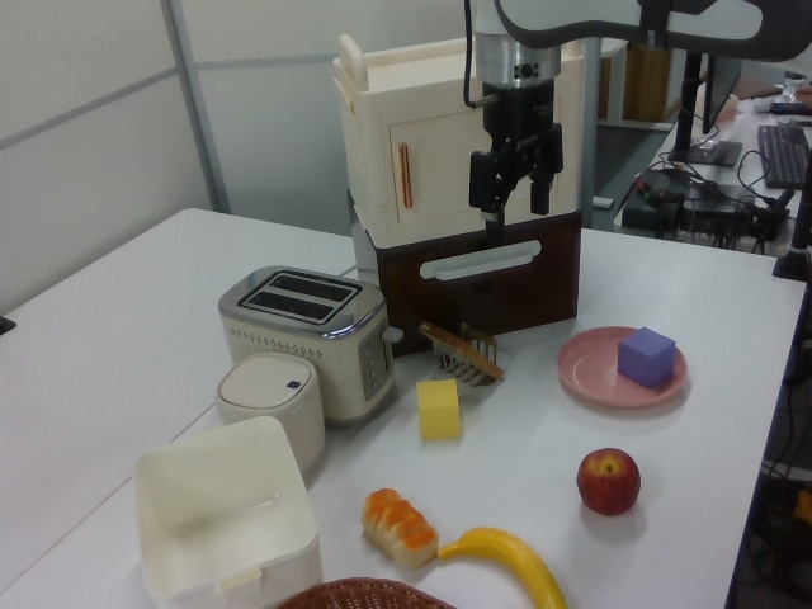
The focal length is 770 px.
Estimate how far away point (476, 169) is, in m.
0.813
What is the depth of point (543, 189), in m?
0.904
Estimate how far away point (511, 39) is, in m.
0.757
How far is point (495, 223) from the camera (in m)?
0.844
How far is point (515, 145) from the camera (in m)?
0.826
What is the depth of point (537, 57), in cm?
76.6
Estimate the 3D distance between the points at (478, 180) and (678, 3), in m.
0.282
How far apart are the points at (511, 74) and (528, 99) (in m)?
0.033
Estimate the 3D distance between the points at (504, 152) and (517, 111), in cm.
4.6
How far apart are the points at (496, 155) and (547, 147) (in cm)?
10.8
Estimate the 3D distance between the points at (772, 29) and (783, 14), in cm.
1.2
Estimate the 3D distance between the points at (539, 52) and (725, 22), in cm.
22.0
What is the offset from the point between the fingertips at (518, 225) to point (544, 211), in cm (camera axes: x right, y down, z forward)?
3.4, -1.9, 2.1
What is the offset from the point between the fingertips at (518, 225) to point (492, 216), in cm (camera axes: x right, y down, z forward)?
-3.5, -0.4, -5.3
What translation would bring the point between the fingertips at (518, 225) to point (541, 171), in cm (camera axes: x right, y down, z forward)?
2.4, -5.9, -1.3
